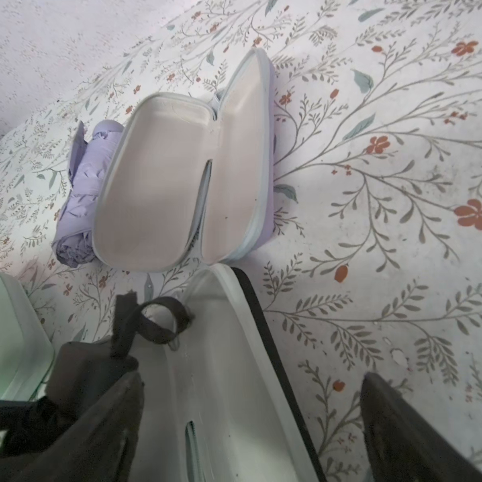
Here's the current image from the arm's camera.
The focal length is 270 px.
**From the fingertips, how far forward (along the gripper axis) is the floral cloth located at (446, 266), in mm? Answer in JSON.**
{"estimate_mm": 66}

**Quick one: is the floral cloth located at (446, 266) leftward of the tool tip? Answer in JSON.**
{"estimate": false}

